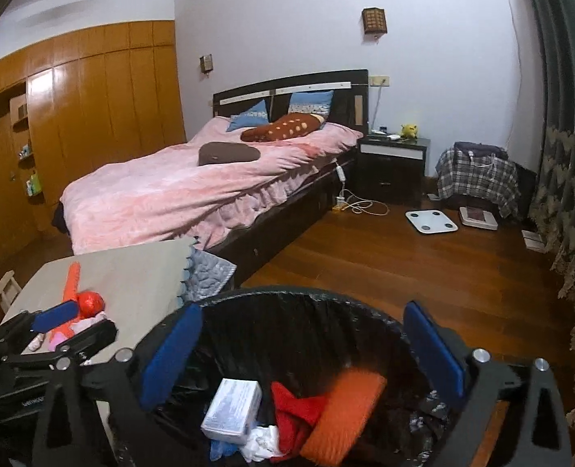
the depth at the black-lined round trash bin at <285, 294>? Use centimetres. Answer: 33.5 cm.
please estimate depth for point <119, 138>
Use centimetres. Answer: 254.9 cm.
What is the depth value of the white printed cardboard box at <231, 411>? Use centimetres. Answer: 26.4 cm.
Point <443, 320> closer than point <134, 258>? Reply YES or NO. Answer: NO.
From the camera's viewpoint, is point <178, 164> closer in than point <202, 370>? Reply YES or NO. Answer: NO.
Would you say point <464, 246> sits under 200 cm away from the camera? Reply YES or NO. Answer: YES.
What is the depth value of point <214, 382>? Use centimetres. Answer: 30.2 cm.
